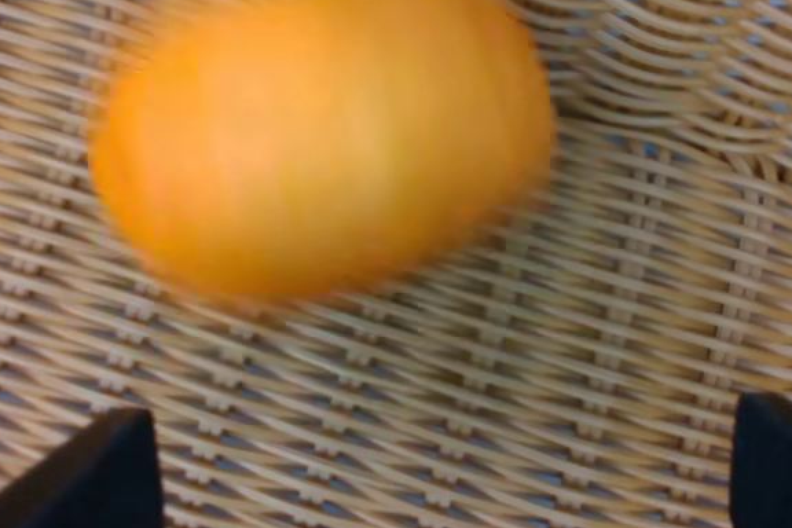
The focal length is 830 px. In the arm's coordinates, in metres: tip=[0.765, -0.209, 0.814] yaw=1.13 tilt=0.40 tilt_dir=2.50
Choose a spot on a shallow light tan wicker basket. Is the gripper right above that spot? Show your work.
Shallow light tan wicker basket: at (530, 402)
Going straight down, the gripper lands at: (413, 374)
Gap right in the image ≈ 0.025 m
Gap up in the image ≈ -0.006 m
Image right, in the arm's axes = (cos(yaw), sin(yaw)) = (cos(1.13), sin(1.13)) = (0.427, 0.904)
Image up, in the arm's axes = (-sin(yaw), cos(yaw)) = (-0.904, 0.427)
Move = gap right · image right + gap up · image up = 0.025 · (0.427, 0.904) + (-0.006) · (-0.904, 0.427) = (0.016, 0.020) m
Goal = tip + move = (0.765, -0.209) + (0.016, 0.020) = (0.781, -0.189) m
Length of the move = √(0.016² + 0.020²) = 0.026 m
Lined up (within 0.02 m)? 0.026 ≥ 0.02, so no
